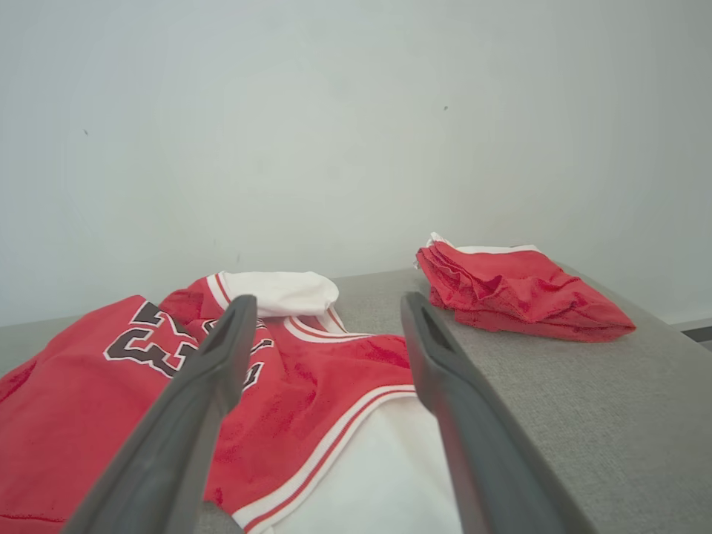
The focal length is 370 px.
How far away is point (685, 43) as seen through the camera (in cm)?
60.1

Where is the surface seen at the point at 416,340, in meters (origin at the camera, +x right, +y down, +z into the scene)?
(0.016, 0.019, 0.096)

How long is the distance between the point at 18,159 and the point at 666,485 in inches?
34.66

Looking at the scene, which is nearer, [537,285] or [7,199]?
[537,285]

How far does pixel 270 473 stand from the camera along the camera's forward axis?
212mm

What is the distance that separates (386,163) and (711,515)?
560mm

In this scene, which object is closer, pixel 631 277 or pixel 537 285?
pixel 537 285

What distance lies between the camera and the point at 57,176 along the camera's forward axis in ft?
1.937

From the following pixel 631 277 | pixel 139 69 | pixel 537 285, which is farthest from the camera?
pixel 631 277

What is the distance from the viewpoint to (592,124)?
0.633 metres

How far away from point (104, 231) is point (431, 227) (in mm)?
576

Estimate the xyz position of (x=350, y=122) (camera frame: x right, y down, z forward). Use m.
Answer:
(-0.009, -0.232, 0.604)

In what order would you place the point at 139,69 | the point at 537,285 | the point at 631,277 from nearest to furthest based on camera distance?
the point at 537,285 < the point at 139,69 < the point at 631,277

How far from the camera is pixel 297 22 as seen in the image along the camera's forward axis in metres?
0.557

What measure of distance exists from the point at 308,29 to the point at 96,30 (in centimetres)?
31.5

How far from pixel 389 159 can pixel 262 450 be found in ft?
1.692

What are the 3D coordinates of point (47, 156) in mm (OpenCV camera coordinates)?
(-505, -182, 581)

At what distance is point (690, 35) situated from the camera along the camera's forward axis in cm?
59.8

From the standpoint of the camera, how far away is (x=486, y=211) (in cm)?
66.6

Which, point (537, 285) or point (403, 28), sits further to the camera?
point (403, 28)

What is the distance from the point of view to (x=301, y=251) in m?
0.663

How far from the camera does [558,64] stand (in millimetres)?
601

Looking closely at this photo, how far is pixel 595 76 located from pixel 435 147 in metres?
0.276
